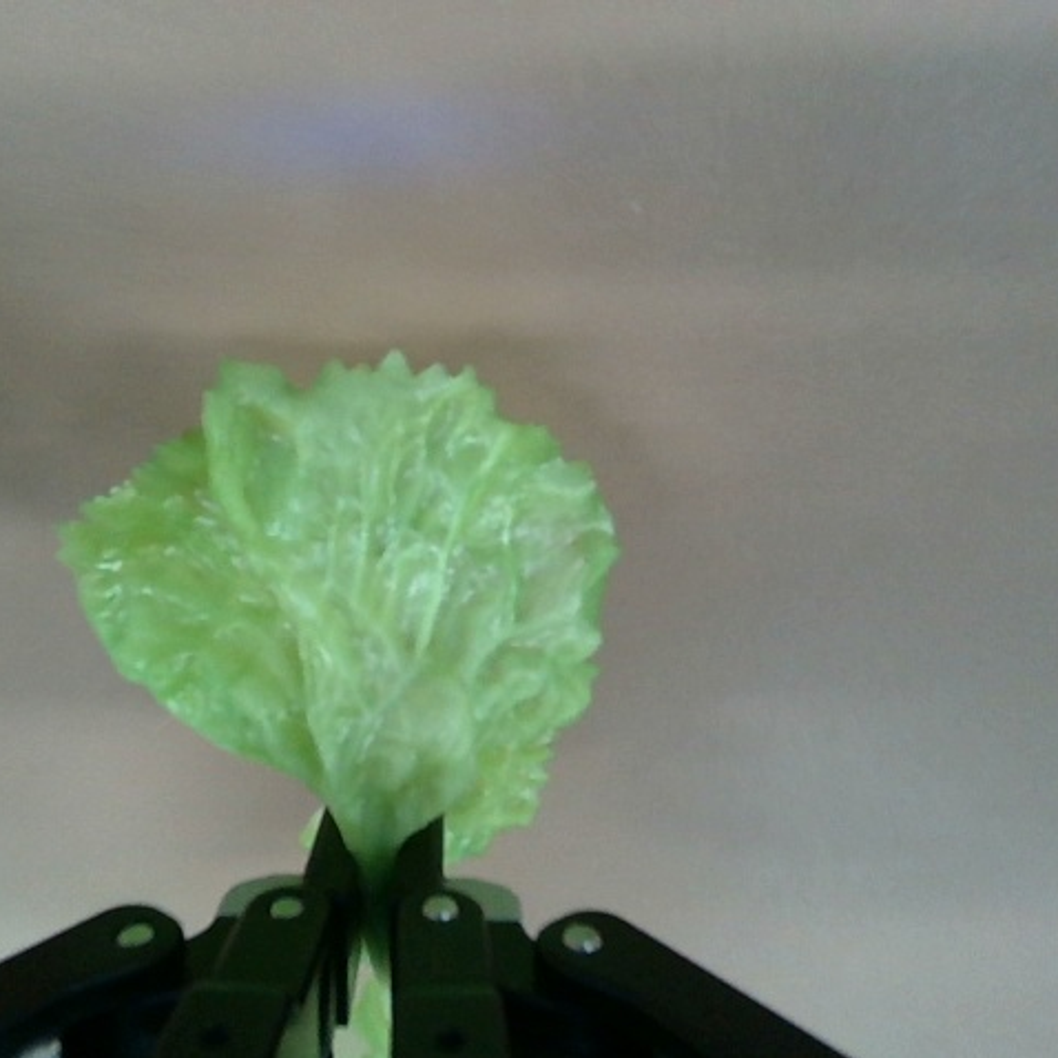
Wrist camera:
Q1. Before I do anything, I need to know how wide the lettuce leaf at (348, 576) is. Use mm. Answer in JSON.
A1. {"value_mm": 85}

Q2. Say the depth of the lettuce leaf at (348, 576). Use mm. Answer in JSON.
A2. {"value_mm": 142}

